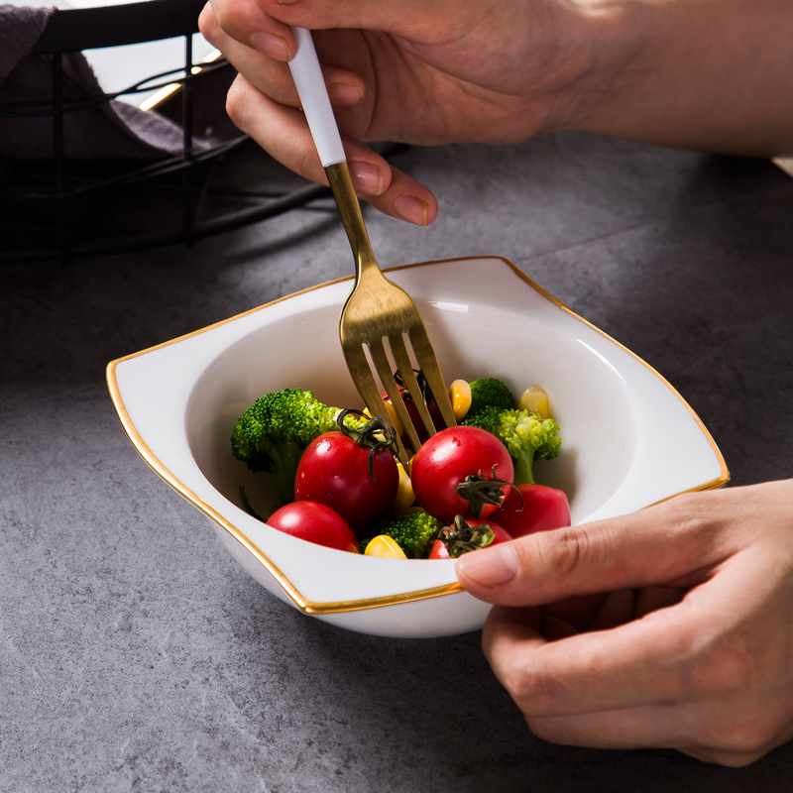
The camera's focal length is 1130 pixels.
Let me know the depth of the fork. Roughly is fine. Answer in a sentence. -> From the lens, the fork is about 0.35 metres away.
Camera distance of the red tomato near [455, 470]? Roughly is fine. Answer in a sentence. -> Seen from the camera, the red tomato near [455, 470] lies at a depth of 0.31 metres.
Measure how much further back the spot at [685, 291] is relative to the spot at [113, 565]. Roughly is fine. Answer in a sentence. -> How much farther the spot at [685, 291] is than the spot at [113, 565] from the camera: 0.12 metres.
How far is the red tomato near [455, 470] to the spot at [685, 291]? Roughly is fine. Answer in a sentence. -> Between the red tomato near [455, 470] and the spot at [685, 291], the distance is 0.19 metres.
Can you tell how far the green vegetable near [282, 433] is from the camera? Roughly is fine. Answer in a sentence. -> Along the camera's viewing axis, the green vegetable near [282, 433] is 0.33 metres out.
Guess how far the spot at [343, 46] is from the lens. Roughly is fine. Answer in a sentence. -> The distance between the camera and the spot at [343, 46] comes out to 0.46 metres.
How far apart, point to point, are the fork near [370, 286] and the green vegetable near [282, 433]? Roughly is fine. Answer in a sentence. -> The direct distance between the fork near [370, 286] and the green vegetable near [282, 433] works out to 0.06 metres.
